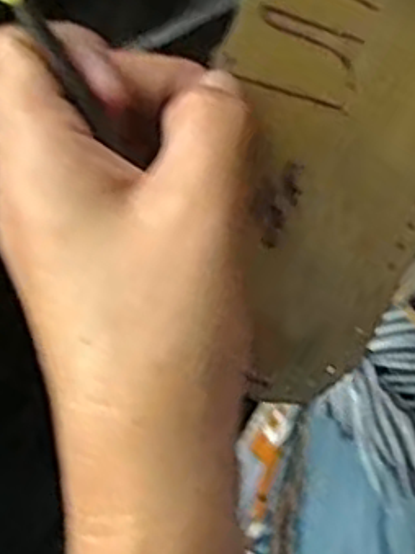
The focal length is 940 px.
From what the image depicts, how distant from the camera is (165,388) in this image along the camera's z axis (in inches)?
8.42

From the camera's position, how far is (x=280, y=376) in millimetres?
273

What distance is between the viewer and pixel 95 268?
0.710ft

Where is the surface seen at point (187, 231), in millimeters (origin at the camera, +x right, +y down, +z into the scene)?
(-5, -11, 217)

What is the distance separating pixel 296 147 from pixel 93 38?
0.07 meters

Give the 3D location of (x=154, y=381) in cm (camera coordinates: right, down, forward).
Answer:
(-1.2, 2.3, 21.3)

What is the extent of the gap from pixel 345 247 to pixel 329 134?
1.33 inches

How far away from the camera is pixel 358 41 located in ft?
0.86

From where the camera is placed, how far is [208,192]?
21.9 centimetres

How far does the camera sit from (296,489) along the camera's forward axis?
0.38m

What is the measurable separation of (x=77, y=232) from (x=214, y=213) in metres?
0.03

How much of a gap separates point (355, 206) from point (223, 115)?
0.214 feet

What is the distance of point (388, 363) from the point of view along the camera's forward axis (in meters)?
0.36

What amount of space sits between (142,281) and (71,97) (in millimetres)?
55

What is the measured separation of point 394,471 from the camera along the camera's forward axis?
0.34 meters

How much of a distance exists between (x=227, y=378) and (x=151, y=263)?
3.3cm

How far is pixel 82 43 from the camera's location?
24.1 centimetres

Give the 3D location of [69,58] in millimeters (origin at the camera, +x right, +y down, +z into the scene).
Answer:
(-36, -56, 237)
